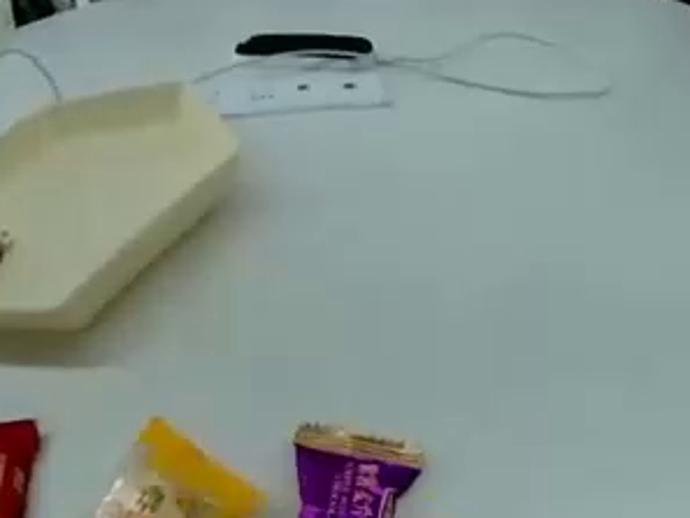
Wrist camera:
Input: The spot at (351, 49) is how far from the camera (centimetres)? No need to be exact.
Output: approx. 37 cm
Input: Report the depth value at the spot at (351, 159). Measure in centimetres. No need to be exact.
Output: approx. 27 cm
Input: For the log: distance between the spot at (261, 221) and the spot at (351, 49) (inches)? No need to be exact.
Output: approx. 8 in
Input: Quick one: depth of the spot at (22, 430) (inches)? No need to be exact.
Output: approx. 6 in
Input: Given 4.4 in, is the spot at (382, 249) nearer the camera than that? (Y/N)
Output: N
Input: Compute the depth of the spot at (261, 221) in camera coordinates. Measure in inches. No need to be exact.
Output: approx. 9 in
